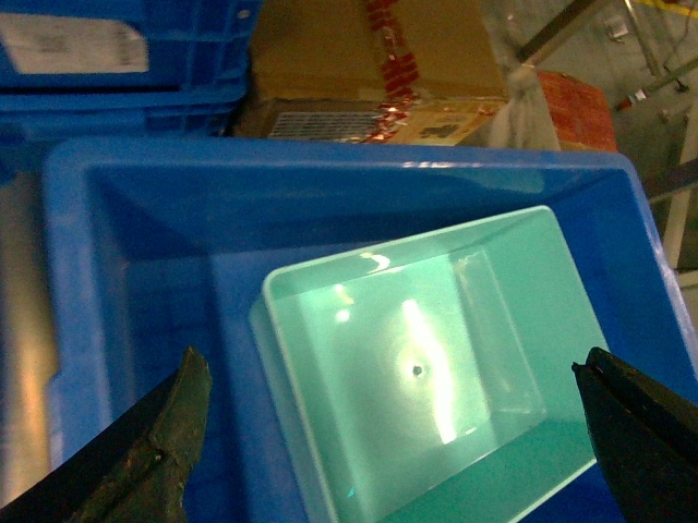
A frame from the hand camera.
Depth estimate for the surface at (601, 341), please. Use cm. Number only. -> 45.2
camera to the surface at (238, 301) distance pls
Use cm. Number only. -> 40.3
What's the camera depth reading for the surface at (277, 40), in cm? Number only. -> 47.9
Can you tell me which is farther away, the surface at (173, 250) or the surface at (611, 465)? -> surface at (173, 250)
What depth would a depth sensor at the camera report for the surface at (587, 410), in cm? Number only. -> 10.0
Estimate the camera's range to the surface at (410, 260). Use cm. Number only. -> 47.5
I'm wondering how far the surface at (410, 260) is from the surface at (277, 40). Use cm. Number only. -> 28.0
